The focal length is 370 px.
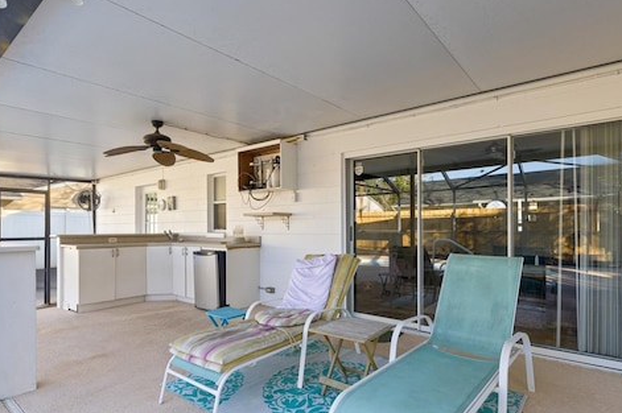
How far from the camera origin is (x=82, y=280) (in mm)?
5124

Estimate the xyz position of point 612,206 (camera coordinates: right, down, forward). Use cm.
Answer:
(259, 1, 322)

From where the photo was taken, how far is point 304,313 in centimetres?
317

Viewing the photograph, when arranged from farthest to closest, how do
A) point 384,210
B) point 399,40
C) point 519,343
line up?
point 384,210, point 519,343, point 399,40

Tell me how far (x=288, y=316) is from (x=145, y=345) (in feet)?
5.71

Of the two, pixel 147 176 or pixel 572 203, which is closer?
pixel 572 203

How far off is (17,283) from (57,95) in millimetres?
2053

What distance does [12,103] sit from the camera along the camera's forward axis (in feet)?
12.9

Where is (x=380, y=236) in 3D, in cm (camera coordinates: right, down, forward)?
(87, 39, 459)

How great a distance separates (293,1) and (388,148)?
246 centimetres

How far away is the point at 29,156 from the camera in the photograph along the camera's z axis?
251 inches

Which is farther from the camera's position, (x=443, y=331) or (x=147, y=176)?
(x=147, y=176)

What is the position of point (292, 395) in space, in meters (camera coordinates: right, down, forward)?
(-0.14, 1.39, 2.58)

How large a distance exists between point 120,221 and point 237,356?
7269 mm

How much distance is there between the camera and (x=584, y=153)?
3.36 metres

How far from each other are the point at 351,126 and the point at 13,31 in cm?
342

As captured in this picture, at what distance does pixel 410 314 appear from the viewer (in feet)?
14.1

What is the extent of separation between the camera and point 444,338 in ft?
8.71

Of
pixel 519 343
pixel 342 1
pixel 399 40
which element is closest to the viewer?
pixel 342 1

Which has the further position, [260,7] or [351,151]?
[351,151]

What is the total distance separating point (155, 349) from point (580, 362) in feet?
13.1

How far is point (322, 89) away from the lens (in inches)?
144

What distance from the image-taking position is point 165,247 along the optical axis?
20.0 ft
